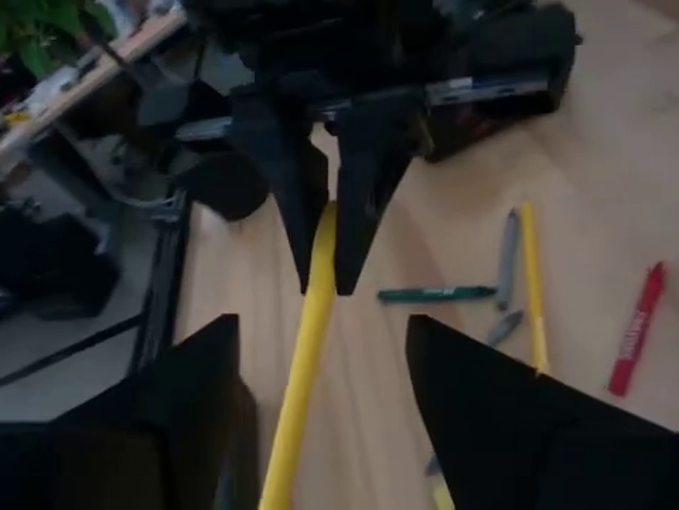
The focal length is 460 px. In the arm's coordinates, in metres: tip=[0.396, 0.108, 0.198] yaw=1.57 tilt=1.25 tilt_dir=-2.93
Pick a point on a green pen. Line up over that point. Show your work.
Green pen: at (453, 292)
Where the gripper would land: below the image
Gap right in the image ≈ 0.008 m
Gap up in the image ≈ 0.163 m
Image right, in the arm's axes = (cos(yaw), sin(yaw)) = (cos(1.57), sin(1.57)) = (0.001, 1.000)
Image up, in the arm's axes = (-sin(yaw), cos(yaw)) = (-1.000, 0.001)
Move = gap right × image right + gap up × image up = 0.008 × (0.001, 1.000) + 0.163 × (-1.000, 0.001) = (-0.163, 0.008) m
Target = tip + move = (0.396, 0.108) + (-0.163, 0.008) = (0.233, 0.116) m
Length of the move = √((-0.163)² + 0.008²) = 0.163 m
Already lined up (within 0.02 m)? 0.163 ≥ 0.02, so no
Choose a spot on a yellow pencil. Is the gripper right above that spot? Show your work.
Yellow pencil: at (529, 225)
Where the gripper would land: below the image
Gap right in the image ≈ 0.075 m
Gap up in the image ≈ 0.196 m
Image right, in the arm's axes = (cos(yaw), sin(yaw)) = (cos(1.57), sin(1.57)) = (0.001, 1.000)
Image up, in the arm's axes = (-sin(yaw), cos(yaw)) = (-1.000, 0.001)
Move = gap right × image right + gap up × image up = 0.075 × (0.001, 1.000) + 0.196 × (-1.000, 0.001) = (-0.196, 0.075) m
Target = tip + move = (0.396, 0.108) + (-0.196, 0.075) = (0.200, 0.183) m
Length of the move = √((-0.196)² + 0.075²) = 0.210 m
Lined up (within 0.02 m)? 0.210 ≥ 0.02, so no
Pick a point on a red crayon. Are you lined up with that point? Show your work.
Red crayon: at (633, 344)
Where the gripper would land: below the image
Gap right in the image ≈ 0.088 m
Gap up in the image ≈ 0.089 m
Image right, in the arm's axes = (cos(yaw), sin(yaw)) = (cos(1.57), sin(1.57)) = (0.001, 1.000)
Image up, in the arm's axes = (-sin(yaw), cos(yaw)) = (-1.000, 0.001)
Move = gap right × image right + gap up × image up = 0.088 × (0.001, 1.000) + 0.089 × (-1.000, 0.001) = (-0.089, 0.088) m
Target = tip + move = (0.396, 0.108) + (-0.089, 0.088) = (0.307, 0.196) m
Length of the move = √((-0.089)² + 0.088²) = 0.125 m
Lined up (within 0.02 m)? 0.125 ≥ 0.02, so no
